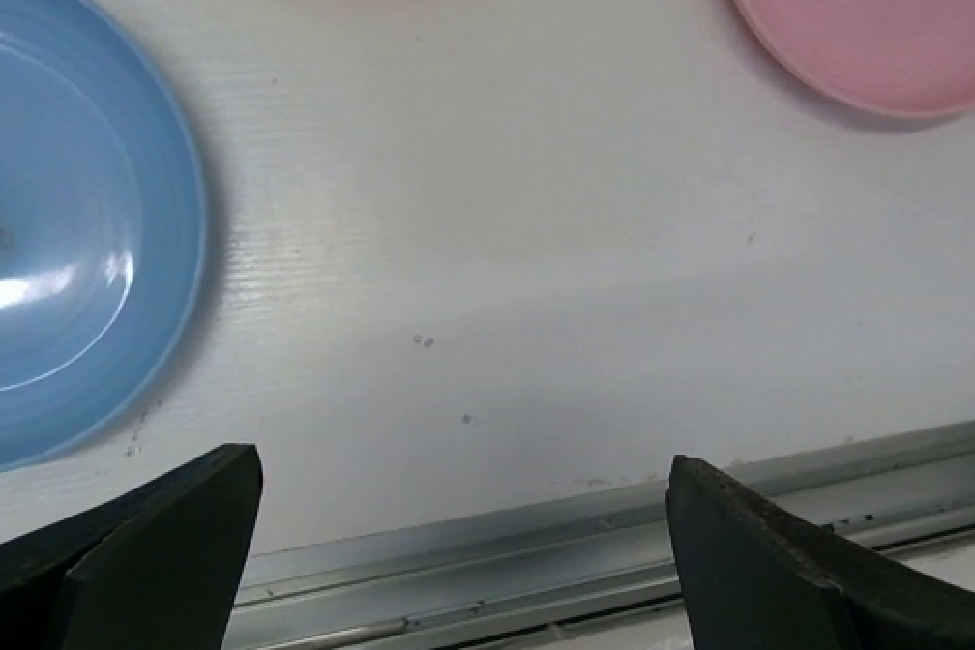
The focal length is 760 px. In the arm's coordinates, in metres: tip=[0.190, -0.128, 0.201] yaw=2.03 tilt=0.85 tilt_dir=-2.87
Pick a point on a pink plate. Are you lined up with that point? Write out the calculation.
Pink plate: at (904, 12)
Where the gripper would land if it went straight down: (387, 397)
Gap right in the picture ≈ 0.250 m
Gap up in the picture ≈ 0.187 m
Picture right, in the arm's axes = (cos(yaw), sin(yaw)) = (cos(2.03), sin(2.03)) = (-0.443, 0.896)
Picture up, in the arm's axes = (-sin(yaw), cos(yaw)) = (-0.896, -0.443)
Move = gap right × picture right + gap up × picture up = 0.250 × (-0.443, 0.896) + 0.187 × (-0.896, -0.443) = (-0.278, 0.141) m
Target = tip + move = (0.190, -0.128) + (-0.278, 0.141) = (-0.088, 0.013) m
Distance to move = √((-0.278)² + 0.141²) = 0.312 m
Lined up (within 0.02 m)? 0.312 ≥ 0.02, so no
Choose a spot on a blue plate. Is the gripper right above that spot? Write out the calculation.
Blue plate: at (39, 190)
Where the gripper would land if it went straight down: (387, 397)
Gap right in the picture ≈ -0.138 m
Gap up in the picture ≈ 0.084 m
Picture right, in the arm's axes = (cos(yaw), sin(yaw)) = (cos(2.03), sin(2.03)) = (-0.443, 0.896)
Picture up, in the arm's axes = (-sin(yaw), cos(yaw)) = (-0.896, -0.443)
Move = gap right × picture right + gap up × picture up = -0.138 × (-0.443, 0.896) + 0.084 × (-0.896, -0.443) = (-0.014, -0.161) m
Target = tip + move = (0.190, -0.128) + (-0.014, -0.161) = (0.176, -0.289) m
Distance to move = √((-0.014)² + (-0.161)²) = 0.162 m
Lined up (within 0.02 m)? 0.162 ≥ 0.02, so no
